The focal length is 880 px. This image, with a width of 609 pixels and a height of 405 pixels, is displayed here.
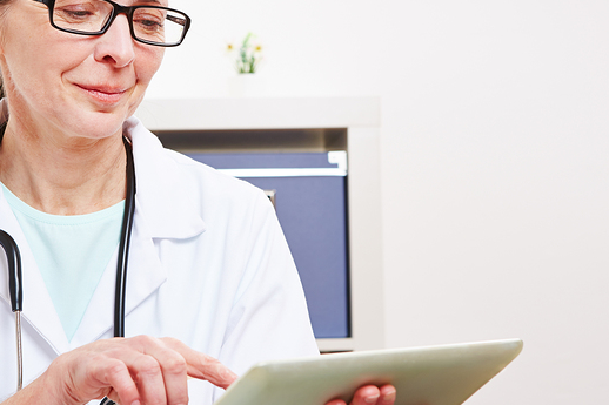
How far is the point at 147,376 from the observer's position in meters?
0.70

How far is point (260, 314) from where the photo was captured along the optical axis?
1073 millimetres

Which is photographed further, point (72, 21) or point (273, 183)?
point (273, 183)

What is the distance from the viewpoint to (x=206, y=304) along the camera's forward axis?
1.08 meters

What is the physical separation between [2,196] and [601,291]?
60.4 inches

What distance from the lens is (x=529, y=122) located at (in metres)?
2.14

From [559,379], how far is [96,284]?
139cm

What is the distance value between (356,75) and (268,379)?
5.24 ft

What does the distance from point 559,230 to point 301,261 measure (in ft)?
2.63

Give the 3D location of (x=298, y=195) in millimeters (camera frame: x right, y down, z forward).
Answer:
(-12, -13, 1612)

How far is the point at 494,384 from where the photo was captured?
212cm

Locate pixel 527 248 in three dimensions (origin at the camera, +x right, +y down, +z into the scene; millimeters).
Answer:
(524, 108, 2131)

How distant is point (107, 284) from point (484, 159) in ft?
4.15

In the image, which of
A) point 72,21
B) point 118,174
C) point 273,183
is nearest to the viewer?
point 72,21

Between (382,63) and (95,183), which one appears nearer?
(95,183)

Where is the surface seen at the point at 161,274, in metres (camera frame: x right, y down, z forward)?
(-0.17, 0.09, 1.06)

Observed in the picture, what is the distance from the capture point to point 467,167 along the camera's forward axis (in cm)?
211

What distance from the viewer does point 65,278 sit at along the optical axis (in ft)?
3.56

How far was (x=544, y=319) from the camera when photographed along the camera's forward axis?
2.14m

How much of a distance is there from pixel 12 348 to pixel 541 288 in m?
1.44

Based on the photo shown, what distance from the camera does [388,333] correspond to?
208 cm

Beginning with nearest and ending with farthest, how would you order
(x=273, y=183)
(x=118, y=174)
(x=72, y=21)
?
1. (x=72, y=21)
2. (x=118, y=174)
3. (x=273, y=183)

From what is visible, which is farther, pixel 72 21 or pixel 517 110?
pixel 517 110
